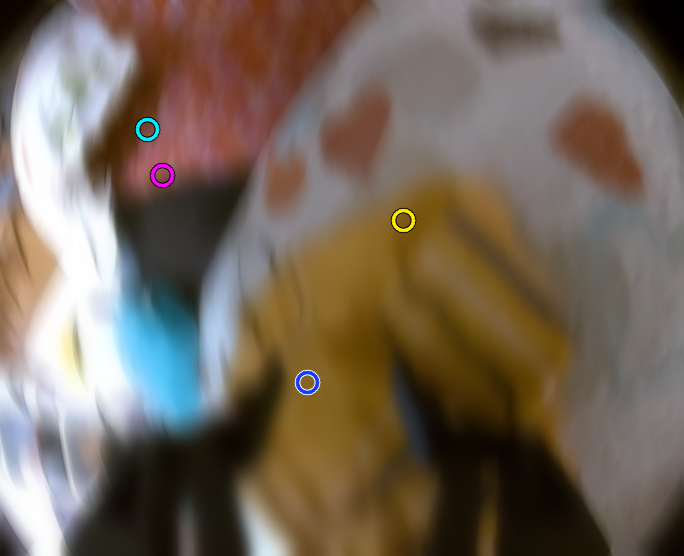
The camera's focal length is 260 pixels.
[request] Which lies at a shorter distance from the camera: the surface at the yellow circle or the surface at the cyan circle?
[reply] The surface at the yellow circle
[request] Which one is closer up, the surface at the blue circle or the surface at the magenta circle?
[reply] The surface at the blue circle
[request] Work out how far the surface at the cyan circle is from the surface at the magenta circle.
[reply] 8.6 centimeters
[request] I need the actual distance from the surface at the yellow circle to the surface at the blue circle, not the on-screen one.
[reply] 14.4 centimeters
